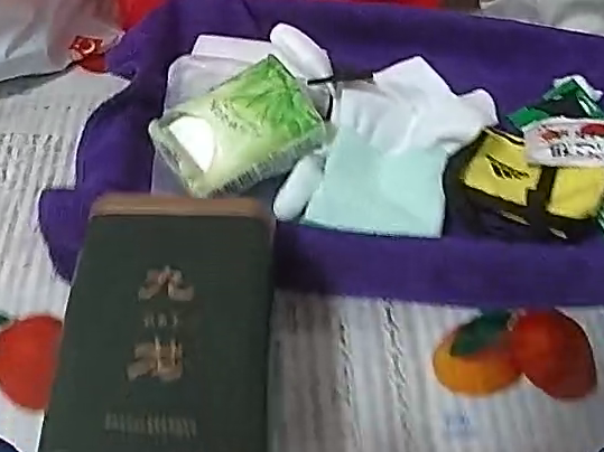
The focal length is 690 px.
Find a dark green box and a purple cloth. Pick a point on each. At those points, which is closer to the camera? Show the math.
Dark green box: at (158, 355), depth ≈ 23.6 cm
Purple cloth: at (338, 261), depth ≈ 31.8 cm
Comparison: 23.6 < 31.8
Answer: dark green box
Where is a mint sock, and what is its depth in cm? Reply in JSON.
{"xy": [377, 176], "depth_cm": 35.2}
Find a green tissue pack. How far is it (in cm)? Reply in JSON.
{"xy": [234, 128], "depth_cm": 33.2}
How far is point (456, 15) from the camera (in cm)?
44.4
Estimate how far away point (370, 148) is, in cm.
35.4
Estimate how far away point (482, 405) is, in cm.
30.1
